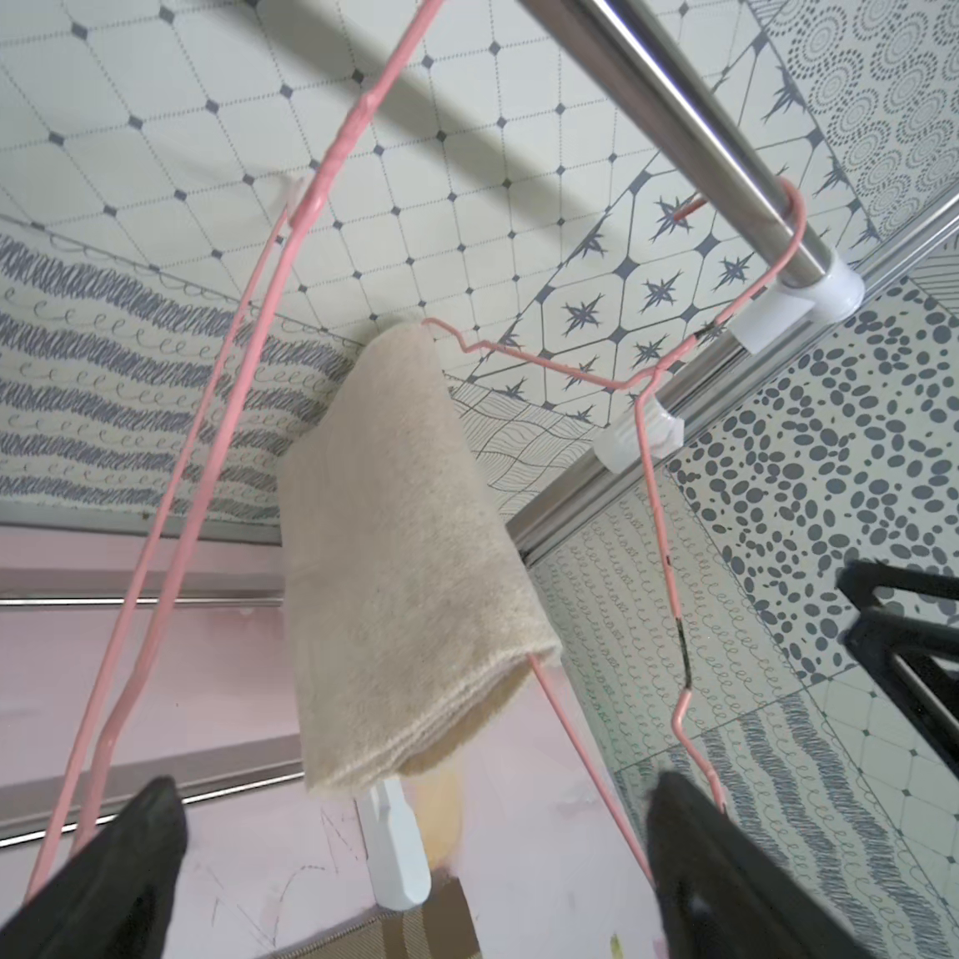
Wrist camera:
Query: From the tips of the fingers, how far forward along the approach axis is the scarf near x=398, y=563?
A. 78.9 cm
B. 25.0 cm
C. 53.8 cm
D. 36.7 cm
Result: B.
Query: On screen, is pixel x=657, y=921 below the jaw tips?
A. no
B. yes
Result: B.
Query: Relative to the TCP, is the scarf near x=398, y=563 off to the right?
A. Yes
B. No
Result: B.
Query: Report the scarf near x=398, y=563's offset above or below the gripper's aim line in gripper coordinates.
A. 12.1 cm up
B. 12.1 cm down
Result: B.
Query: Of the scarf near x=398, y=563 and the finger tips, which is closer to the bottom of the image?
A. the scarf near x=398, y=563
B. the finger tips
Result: B.
